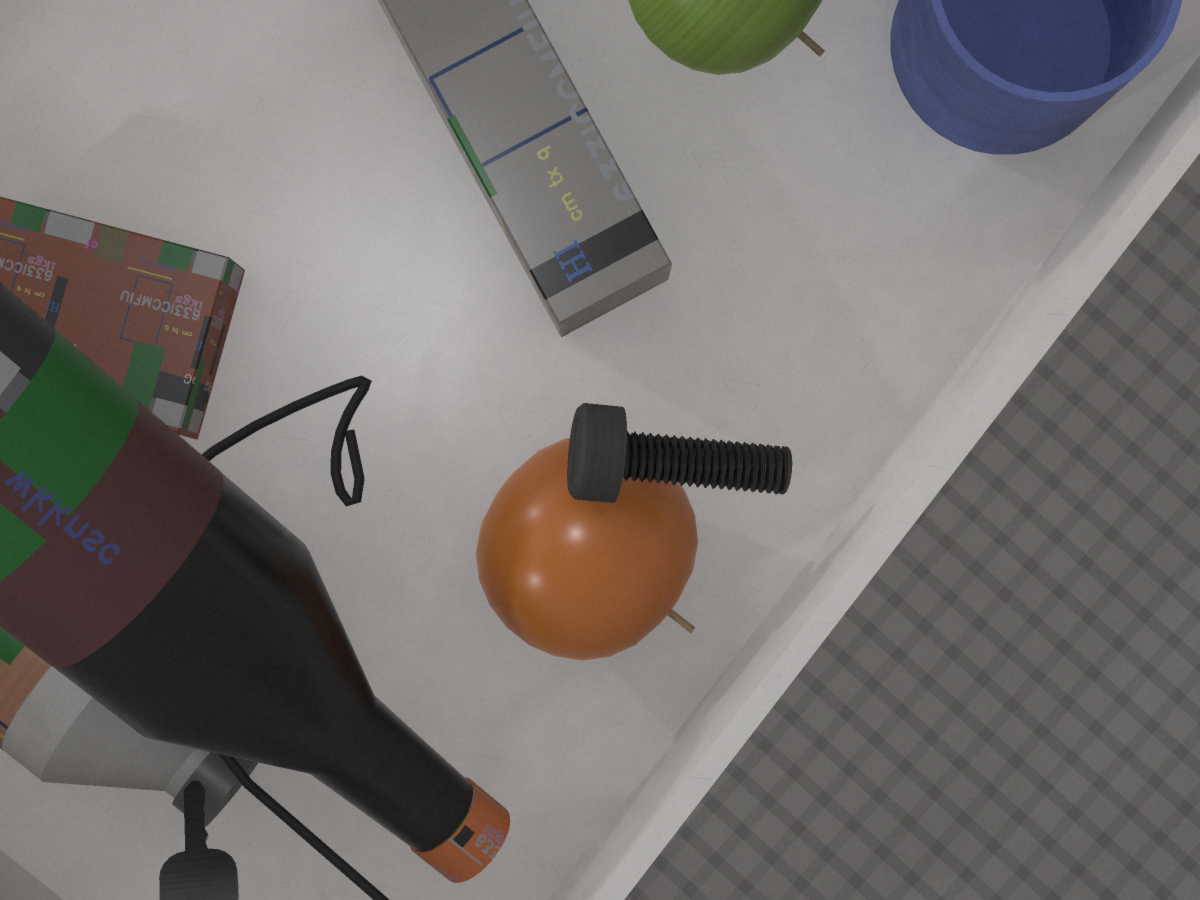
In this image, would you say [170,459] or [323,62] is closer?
[170,459]

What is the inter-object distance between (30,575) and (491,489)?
0.626ft

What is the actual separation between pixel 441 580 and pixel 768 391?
13.5 centimetres

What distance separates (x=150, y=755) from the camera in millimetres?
612

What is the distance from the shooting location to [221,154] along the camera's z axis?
2.222 ft

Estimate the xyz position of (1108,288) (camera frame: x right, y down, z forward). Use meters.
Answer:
(0.183, -0.058, 0.678)

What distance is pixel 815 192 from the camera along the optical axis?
0.676 m

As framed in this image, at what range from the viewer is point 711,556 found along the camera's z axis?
66.9cm

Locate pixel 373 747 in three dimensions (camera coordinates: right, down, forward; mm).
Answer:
(-71, 93, 591)

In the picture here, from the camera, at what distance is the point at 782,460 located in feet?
1.945

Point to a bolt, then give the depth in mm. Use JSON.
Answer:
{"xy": [663, 459], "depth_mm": 586}

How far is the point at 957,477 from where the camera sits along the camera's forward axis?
67.4 centimetres

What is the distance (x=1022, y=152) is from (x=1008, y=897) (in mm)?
265

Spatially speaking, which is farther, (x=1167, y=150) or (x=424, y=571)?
(x=424, y=571)

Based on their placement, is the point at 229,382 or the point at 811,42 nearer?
the point at 811,42

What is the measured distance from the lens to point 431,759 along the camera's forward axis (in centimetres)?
60.7

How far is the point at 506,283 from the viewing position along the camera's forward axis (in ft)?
2.213

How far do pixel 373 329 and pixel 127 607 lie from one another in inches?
6.88
